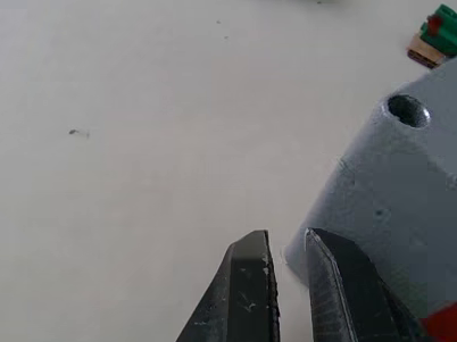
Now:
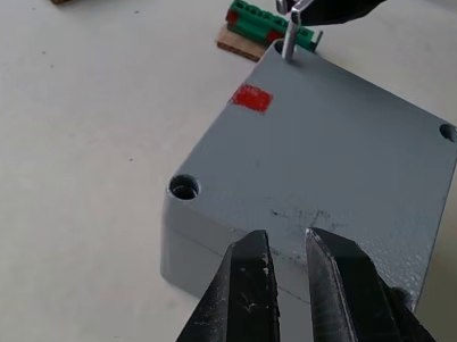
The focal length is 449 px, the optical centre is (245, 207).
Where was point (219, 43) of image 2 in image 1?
[412, 52]
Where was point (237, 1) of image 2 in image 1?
[443, 7]
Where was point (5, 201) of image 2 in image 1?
[164, 180]
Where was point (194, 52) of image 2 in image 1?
[381, 57]
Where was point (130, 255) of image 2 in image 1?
hidden
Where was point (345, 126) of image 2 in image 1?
out of view
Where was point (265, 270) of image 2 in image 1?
on the gripper
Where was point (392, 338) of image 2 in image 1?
on the gripper
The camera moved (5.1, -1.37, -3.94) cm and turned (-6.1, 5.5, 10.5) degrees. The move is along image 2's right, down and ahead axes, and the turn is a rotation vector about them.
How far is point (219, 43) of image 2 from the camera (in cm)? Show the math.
Same point in image 1: (412, 52)
Lens distortion: small
Corrected for the turn = (412, 52) rotated by (6.1, -5.5, -10.5) degrees = (336, -23)
Parallax in x = 336 - 219 = 117 px
Pixels from centre = 336 - 245 = 91 px
Depth = (focal length * move right - pixels from centre * move ahead) / parallax = (449 * 5.1 - 91 * (-3.94)) / 117 = (2289.9 - (-358.54)) / 117 = 2648.44 / 117 = 22.6 cm
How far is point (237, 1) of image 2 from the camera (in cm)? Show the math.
Same point in image 1: (443, 7)
Lens distortion: small
Corrected for the turn = (443, 7) rotated by (6.1, -5.5, -10.5) degrees = (359, -76)
Parallax in x = 359 - 237 = 122 px
Pixels from centre = 359 - 245 = 114 px
Depth = (focal length * move right - pixels from centre * move ahead) / parallax = (449 * 5.1 - 114 * (-3.94)) / 122 = (2289.9 - (-449.16)) / 122 = 2739.06 / 122 = 22.5 cm
